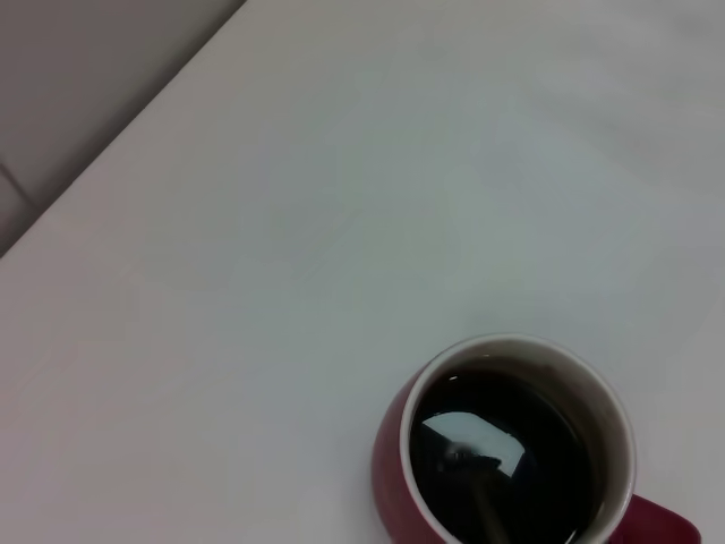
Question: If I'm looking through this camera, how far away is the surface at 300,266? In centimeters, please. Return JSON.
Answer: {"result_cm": 35.5}

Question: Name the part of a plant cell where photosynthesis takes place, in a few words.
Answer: The chloroplast

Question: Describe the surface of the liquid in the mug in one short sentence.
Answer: It is dark and glossy, with a bright, pale reflection on it.

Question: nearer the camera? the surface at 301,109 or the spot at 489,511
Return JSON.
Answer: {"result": "spot at 489,511"}

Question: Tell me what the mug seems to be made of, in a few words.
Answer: Glazed ceramic

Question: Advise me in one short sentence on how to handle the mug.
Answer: Keep it upright and move it slowly so the dark liquid inside doesn't spill.

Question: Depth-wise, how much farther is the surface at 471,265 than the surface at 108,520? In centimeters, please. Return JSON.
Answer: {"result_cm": 5.4}

